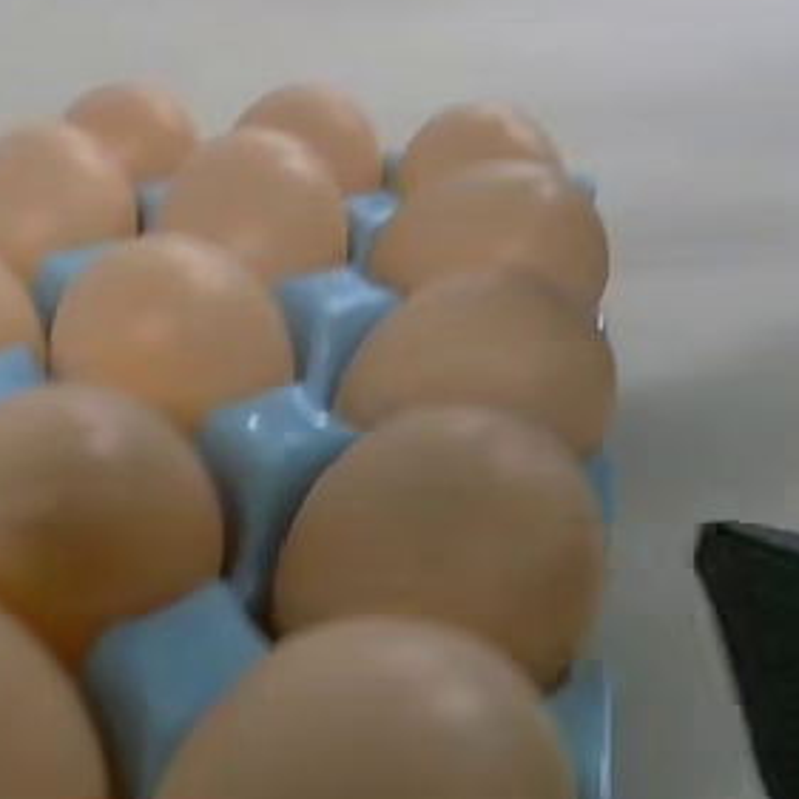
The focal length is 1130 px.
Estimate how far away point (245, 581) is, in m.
0.159
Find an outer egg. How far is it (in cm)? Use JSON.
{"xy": [166, 322], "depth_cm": 19.0}
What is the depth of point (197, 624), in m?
0.141
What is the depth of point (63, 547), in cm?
14.2
